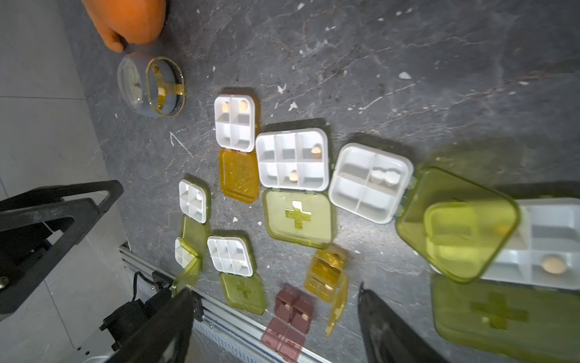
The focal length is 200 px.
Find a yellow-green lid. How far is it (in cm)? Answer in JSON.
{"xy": [458, 221], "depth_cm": 17.6}
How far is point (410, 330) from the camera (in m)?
0.069
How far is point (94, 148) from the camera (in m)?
0.601
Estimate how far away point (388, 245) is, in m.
0.229
